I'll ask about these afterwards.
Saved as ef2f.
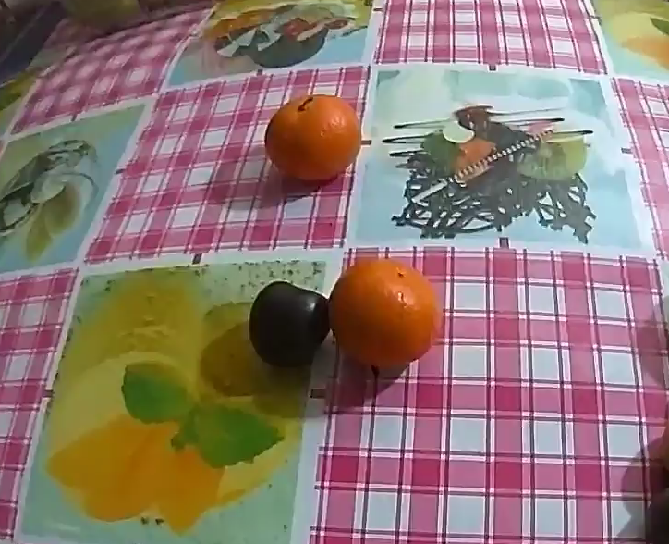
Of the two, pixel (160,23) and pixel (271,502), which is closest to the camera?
pixel (271,502)
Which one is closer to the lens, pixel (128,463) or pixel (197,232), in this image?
pixel (128,463)
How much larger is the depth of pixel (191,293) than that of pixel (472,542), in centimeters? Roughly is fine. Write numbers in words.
eight centimetres
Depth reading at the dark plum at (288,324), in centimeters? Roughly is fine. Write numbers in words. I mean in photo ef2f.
nineteen centimetres
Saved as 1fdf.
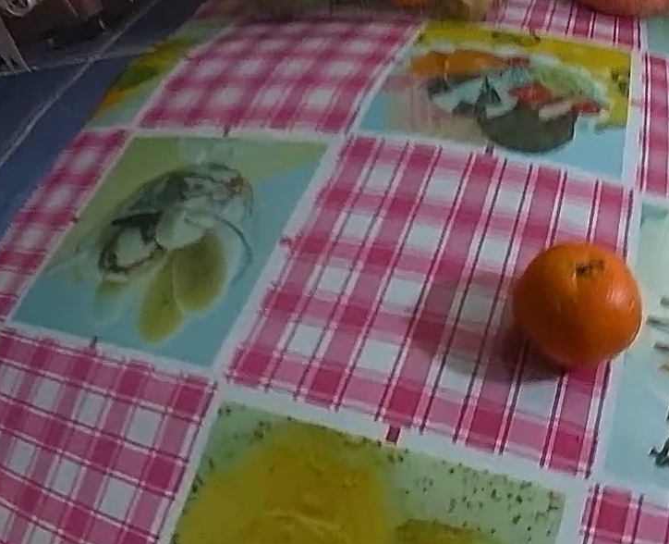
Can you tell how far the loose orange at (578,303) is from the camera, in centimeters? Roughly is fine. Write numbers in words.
fifteen centimetres
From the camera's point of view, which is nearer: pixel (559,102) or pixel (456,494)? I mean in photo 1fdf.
pixel (456,494)
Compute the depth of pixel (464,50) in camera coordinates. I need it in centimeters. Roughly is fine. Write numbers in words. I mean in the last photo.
twenty-eight centimetres
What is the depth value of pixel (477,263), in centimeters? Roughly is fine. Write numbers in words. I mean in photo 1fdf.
twenty centimetres
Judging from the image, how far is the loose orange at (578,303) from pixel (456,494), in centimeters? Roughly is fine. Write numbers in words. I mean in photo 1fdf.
seven centimetres
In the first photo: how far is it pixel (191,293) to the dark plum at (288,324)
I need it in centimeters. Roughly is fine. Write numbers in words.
six centimetres
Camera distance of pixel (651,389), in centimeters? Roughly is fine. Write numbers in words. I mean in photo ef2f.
seventeen centimetres
